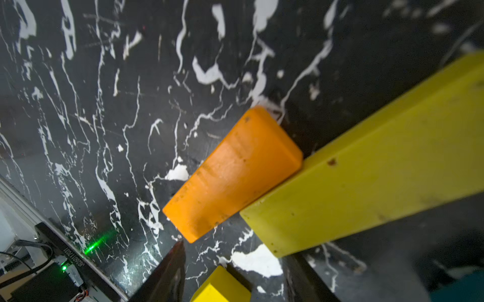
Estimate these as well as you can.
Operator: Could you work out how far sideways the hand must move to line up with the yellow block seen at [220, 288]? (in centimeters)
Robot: left by 1.0 cm
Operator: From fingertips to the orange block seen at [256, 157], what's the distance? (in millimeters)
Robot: 57 mm
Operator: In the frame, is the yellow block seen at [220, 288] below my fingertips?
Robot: yes
